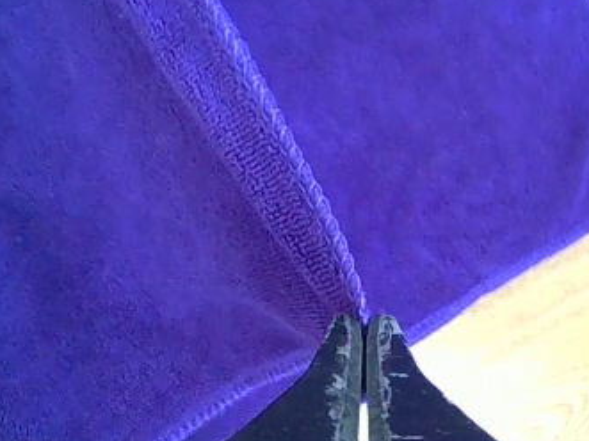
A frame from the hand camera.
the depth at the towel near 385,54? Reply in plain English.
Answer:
The towel near 385,54 has a depth from the camera of 31.8 cm.
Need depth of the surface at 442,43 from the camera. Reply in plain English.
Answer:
The distance between the lens and the surface at 442,43 is 33.1 cm.
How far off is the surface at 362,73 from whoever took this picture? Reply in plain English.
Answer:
Seen from the camera, the surface at 362,73 lies at a depth of 31.1 cm.
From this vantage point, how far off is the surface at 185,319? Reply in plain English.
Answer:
Measured from the camera, the surface at 185,319 is 24.2 cm away.
